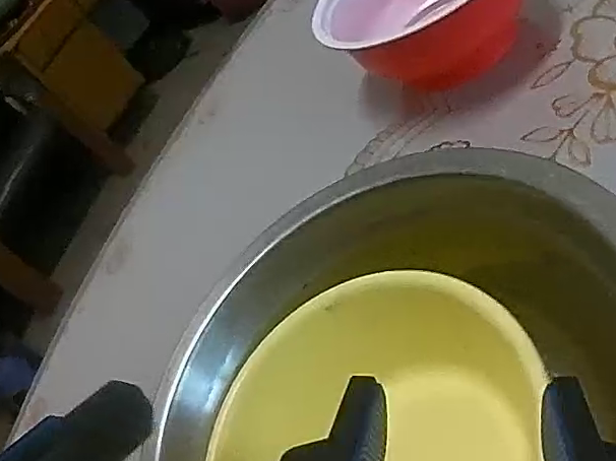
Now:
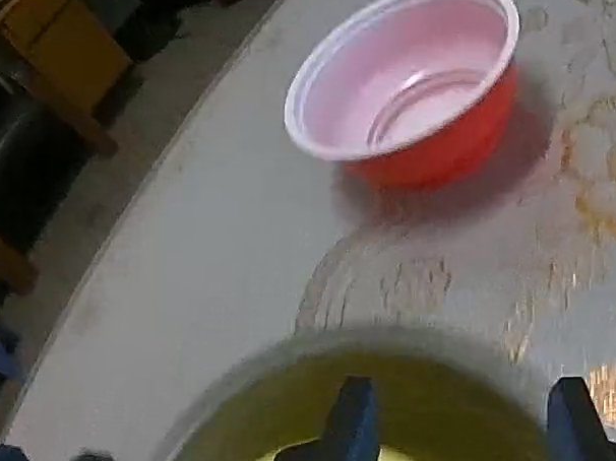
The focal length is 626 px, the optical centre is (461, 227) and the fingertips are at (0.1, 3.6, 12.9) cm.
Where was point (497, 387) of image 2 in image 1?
[530, 186]
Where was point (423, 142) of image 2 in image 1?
[443, 22]
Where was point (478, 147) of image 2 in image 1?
[495, 40]
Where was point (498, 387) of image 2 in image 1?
[531, 186]
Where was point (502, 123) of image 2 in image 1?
[516, 27]
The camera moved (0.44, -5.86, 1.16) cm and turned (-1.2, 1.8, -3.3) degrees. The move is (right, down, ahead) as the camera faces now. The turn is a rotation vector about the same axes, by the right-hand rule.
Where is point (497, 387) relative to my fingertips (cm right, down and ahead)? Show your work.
Match in image 1: (530, 186)
Lens distortion: small
Without the rotation = (530, 186) rotated by (1.2, -1.8, 3.3) degrees = (513, 176)
Disparity in y = 176 - 387 = -211 px
Pixels from centre = 176 - 227 = -51 px
Depth = (focal length * move down - pixels from centre * move ahead) / disparity = (626 * (-5.86) - (-51) * 1.16) / (-211) = (-3668.36 - (-59.16)) / (-211) = -3609.2 / (-211) = 17.1 cm
Right of the camera = (x - centre x) * depth / focal length = (497 - 461) * 17.1 / 626 = 1.0 cm
Down from the camera = (y - centre y) * depth / focal length = (387 - 227) * 17.1 / 626 = 4.4 cm
From the fingertips = (right, down, depth) - fingertips = (1.0, 4.4, 17.1) - (0.1, 3.6, 12.9) = (0.9, 0.8, 4.2) cm
Between the fingers? no
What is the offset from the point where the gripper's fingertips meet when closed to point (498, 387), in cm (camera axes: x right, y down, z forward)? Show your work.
Match in image 1: (531, 186)
Lens distortion: small
Without the rotation = (531, 186) rotated by (1.2, -1.8, 3.3) degrees = (514, 176)
Disparity in y = 176 - 387 = -211 px
Pixels from centre = 176 - 227 = -51 px
Depth = (focal length * move down - pixels from centre * move ahead) / disparity = (626 * (-5.86) - (-51) * 1.16) / (-211) = (-3668.36 - (-59.16)) / (-211) = -3609.2 / (-211) = 17.1 cm
Right of the camera = (x - centre x) * depth / focal length = (498 - 461) * 17.1 / 626 = 1.0 cm
Down from the camera = (y - centre y) * depth / focal length = (387 - 227) * 17.1 / 626 = 4.4 cm
From the fingertips = (right, down, depth) - fingertips = (1.0, 4.4, 17.1) - (0.1, 3.6, 12.9) = (0.9, 0.8, 4.2) cm
Between the fingers? no
